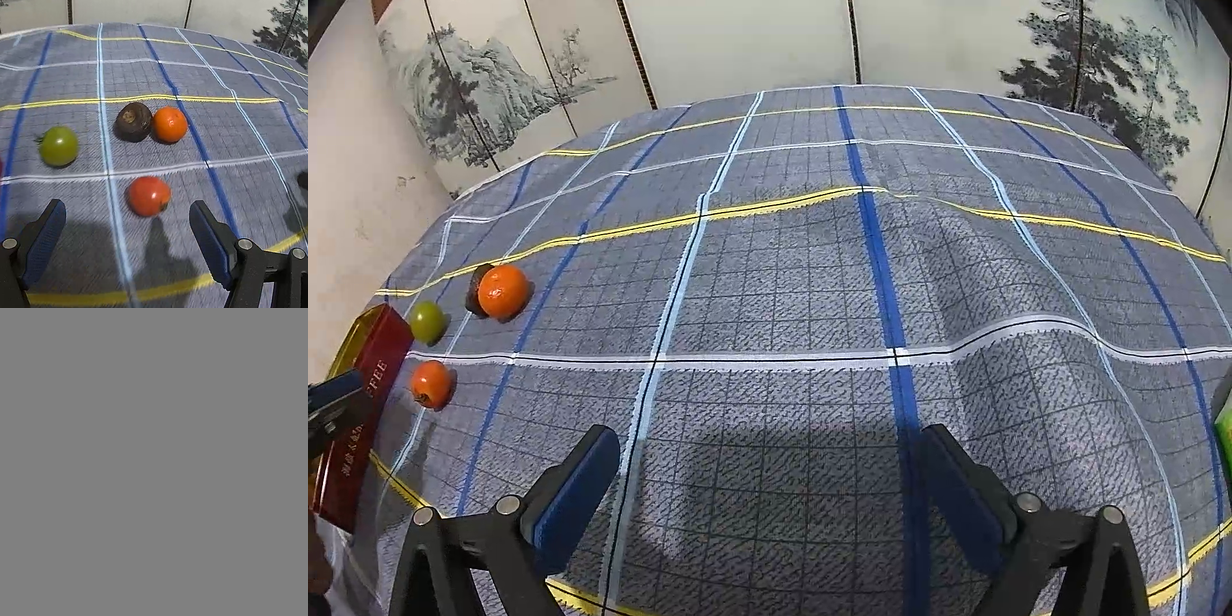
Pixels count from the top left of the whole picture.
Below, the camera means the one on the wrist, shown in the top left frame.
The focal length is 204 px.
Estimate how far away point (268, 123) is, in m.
0.259
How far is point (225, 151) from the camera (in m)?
0.216
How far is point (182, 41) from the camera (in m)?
0.420
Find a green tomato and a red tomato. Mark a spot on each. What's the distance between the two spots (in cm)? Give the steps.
Green tomato: at (59, 145), depth: about 17.1 cm
Red tomato: at (149, 195), depth: about 15.1 cm
Offset across the image: about 8.5 cm
Depth offset = 17.1 - 15.1 = 2.0 cm
Distance = sqrt(offset across the image^2 + depth offset^2) = sqrt(8.5^2 + 2.0^2) = 8.7 cm
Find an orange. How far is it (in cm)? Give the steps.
Pixel: (169, 124)
Edge pixels: (163, 107), (175, 143)
Span in the image = sqrt((175 - 163)^2 + (143 - 107)^2) = 38 px
True span: about 3.9 cm
Depth = focal length * true span / span in the image = 204 * 3.9 / 38 = 20.9 cm
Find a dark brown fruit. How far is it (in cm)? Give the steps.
Pixel: (133, 121)
Edge pixels: (129, 142), (136, 102)
Span in the image = sqrt((136 - 129)^2 + (142 - 102)^2) = 41 px
True span: about 4.2 cm
Depth = focal length * true span / span in the image = 204 * 4.2 / 41 = 20.9 cm
